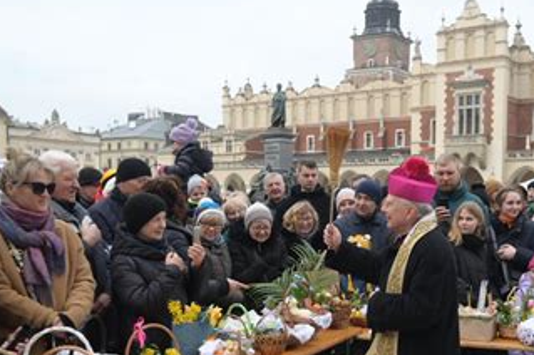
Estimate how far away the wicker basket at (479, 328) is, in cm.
486.7
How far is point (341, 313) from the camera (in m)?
5.082
